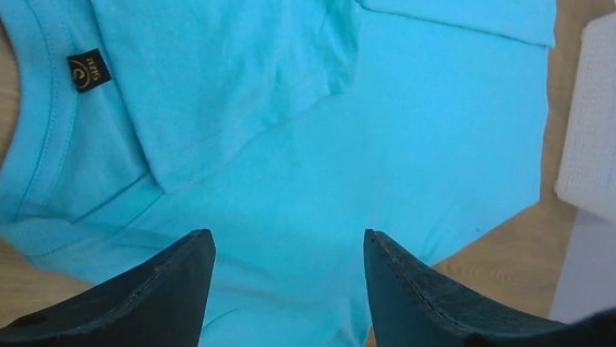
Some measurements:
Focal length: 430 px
Prompt: If the t-shirt at (286, 87) were pushed to the basket at (605, 164), would it move closer to the viewer or farther from the viewer?
Response: Farther

Prompt: How far should the basket at (605, 164) move left/right, up/down and forward/back, in the camera's frame, to reach where the small dark label at (89, 71) is?
Response: Left: 0.535 meters / up: 0.015 meters / back: 0.423 meters

Prompt: Imagine someone sliding the basket at (605, 164) over to the t-shirt at (286, 87). Right or left, in the image?
Response: Left

